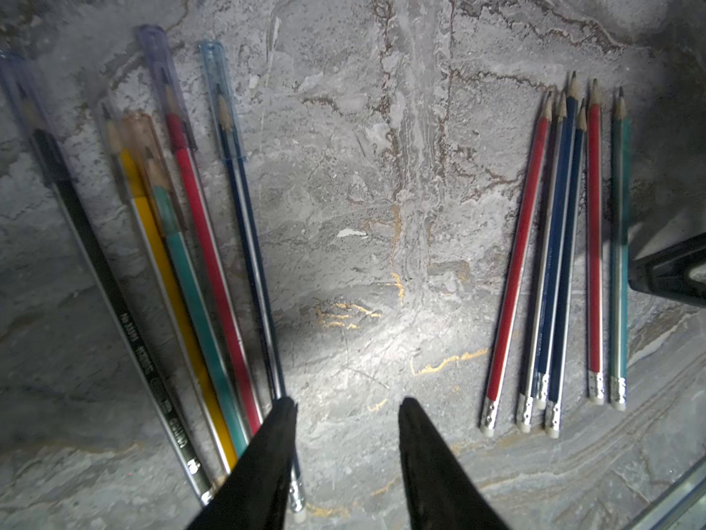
> Along the viewing direction, how far away is pixel [298, 395]? Tell me briefly.
Pixel [298, 395] sits about 14.6 centimetres away.
> Along the viewing direction, how far away is pixel [17, 226]? Tell me briefly.
Pixel [17, 226] sits about 11.6 centimetres away.
> Along the viewing direction, how far away is pixel [11, 408]? Tell me briefly.
Pixel [11, 408] sits about 12.0 centimetres away.
> Along the viewing direction, how far away is pixel [683, 44]? Tell me briefly.
Pixel [683, 44] sits about 19.6 centimetres away.
> Along the viewing direction, how far away is pixel [411, 427]? Tell me briefly.
Pixel [411, 427] sits about 8.3 centimetres away.
